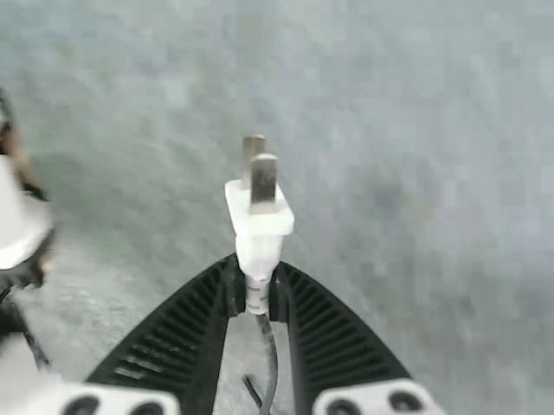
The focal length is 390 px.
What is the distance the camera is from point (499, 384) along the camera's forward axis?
7.63 inches

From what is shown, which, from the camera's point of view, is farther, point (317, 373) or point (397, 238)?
point (397, 238)

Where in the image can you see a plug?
(258, 217)

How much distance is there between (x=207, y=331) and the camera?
3.77 inches

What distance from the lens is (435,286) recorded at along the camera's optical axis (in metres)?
0.178

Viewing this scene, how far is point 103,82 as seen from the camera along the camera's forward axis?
0.174 metres

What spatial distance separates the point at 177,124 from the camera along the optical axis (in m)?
0.174

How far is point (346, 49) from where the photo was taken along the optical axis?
143mm

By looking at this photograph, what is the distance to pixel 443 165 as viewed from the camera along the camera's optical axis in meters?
0.152

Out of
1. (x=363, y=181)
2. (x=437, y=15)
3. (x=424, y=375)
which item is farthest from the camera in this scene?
(x=424, y=375)

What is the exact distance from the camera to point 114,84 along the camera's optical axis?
0.173 metres

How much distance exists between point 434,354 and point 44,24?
234 mm

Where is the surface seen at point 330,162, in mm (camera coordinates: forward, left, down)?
(162, -23, -17)

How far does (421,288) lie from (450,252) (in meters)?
0.022

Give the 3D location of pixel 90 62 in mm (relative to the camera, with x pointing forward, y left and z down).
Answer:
(171, 79, -61)

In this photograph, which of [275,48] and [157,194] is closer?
[275,48]

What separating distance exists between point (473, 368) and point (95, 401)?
184mm

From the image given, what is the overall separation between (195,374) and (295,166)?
102 mm
